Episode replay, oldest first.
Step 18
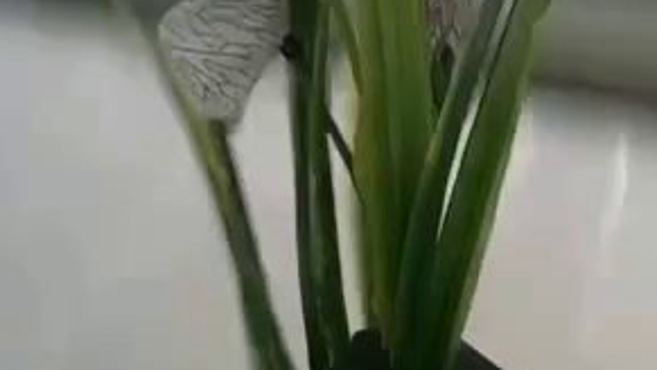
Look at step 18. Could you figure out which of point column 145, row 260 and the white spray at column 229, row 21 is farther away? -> point column 145, row 260
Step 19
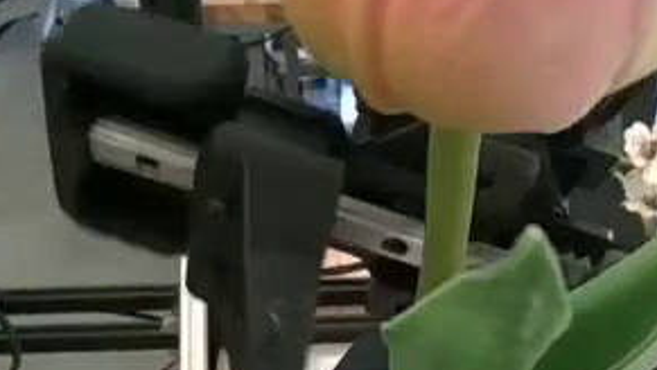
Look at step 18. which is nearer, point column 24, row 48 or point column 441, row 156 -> point column 441, row 156
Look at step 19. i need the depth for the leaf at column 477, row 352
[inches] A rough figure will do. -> 3 in
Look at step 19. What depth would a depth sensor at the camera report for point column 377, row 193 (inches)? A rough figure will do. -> 6 in
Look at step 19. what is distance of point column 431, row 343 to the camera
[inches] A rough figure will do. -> 3 in
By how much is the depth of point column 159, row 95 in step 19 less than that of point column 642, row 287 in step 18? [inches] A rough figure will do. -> 6 in
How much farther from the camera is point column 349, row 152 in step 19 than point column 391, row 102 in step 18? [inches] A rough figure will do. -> 2 in
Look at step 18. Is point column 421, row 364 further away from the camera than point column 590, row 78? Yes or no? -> no
